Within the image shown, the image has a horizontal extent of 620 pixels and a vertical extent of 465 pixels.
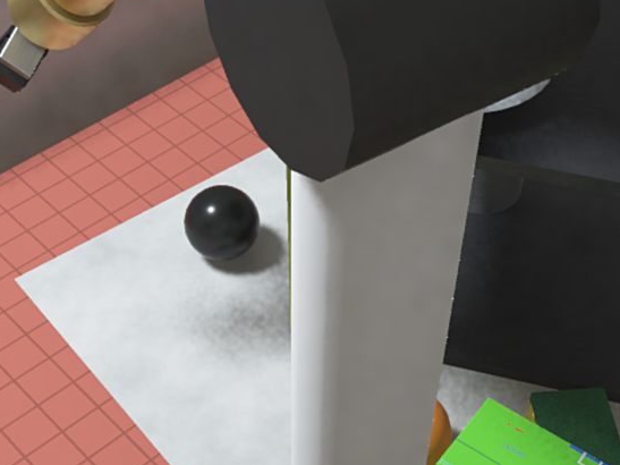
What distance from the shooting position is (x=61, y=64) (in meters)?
1.17

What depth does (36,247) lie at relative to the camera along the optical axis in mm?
1039

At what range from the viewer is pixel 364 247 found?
41.4 cm

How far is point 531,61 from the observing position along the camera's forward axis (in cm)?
36.2

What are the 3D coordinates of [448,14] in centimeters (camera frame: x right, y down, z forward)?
(4.0, -6.3, 33.3)

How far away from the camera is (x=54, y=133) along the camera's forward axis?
3.983 feet

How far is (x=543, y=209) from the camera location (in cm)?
105.2

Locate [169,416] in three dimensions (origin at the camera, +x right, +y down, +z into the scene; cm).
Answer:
(-11.1, 14.5, 90.9)

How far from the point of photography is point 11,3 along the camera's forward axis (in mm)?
760

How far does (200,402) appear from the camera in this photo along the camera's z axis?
3.013 ft

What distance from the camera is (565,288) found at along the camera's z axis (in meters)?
0.98

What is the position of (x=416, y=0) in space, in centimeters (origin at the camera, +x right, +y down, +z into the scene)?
(3.0, -6.6, 32.8)
